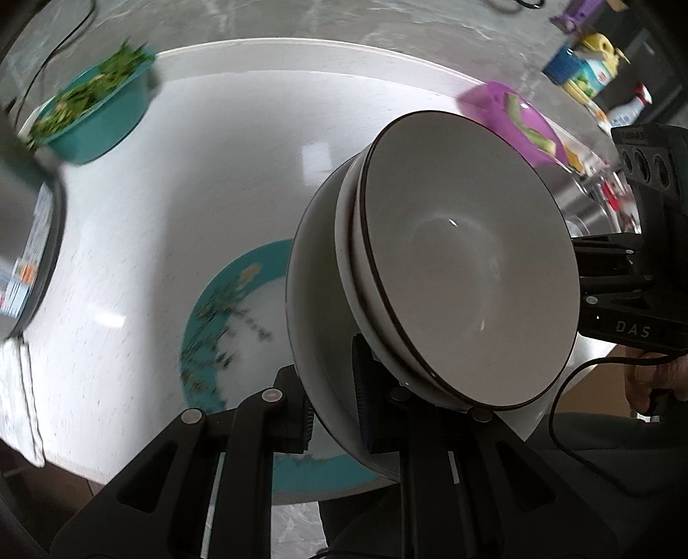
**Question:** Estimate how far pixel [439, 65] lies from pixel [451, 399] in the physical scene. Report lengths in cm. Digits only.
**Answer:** 59.5

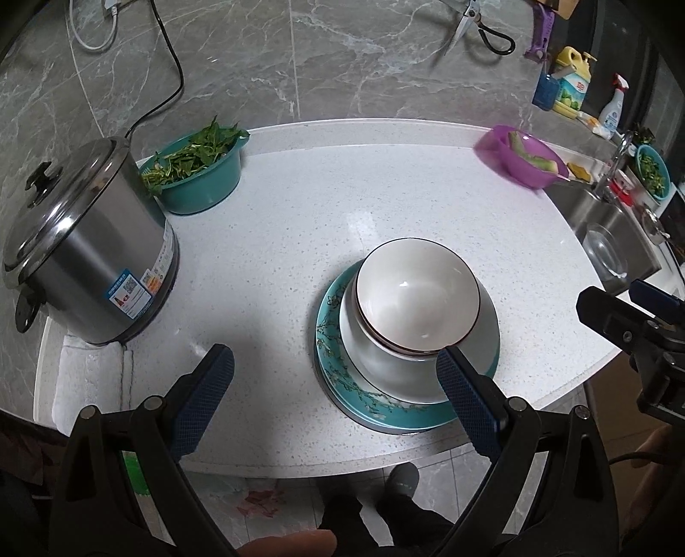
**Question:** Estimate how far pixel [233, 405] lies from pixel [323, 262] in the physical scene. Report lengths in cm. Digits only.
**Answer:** 19.5

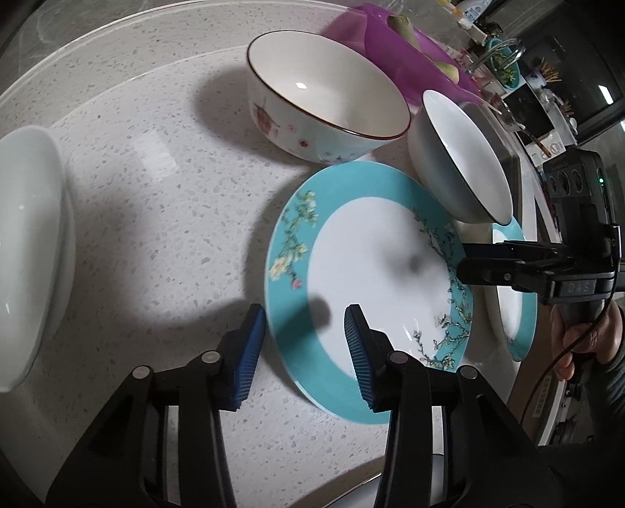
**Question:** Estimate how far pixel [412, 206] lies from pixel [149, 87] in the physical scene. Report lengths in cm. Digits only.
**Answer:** 24.5

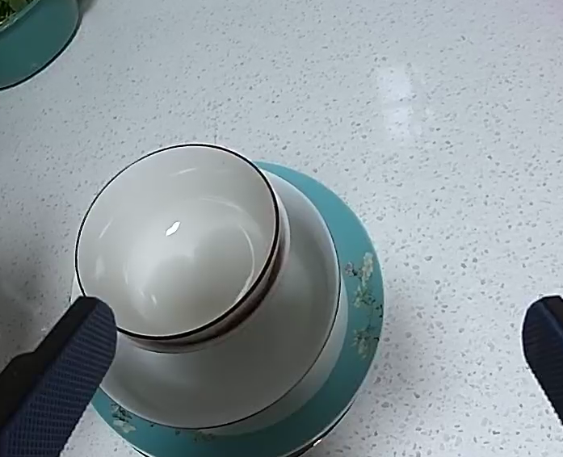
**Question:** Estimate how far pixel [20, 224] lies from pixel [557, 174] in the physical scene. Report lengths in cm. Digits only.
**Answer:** 46.0

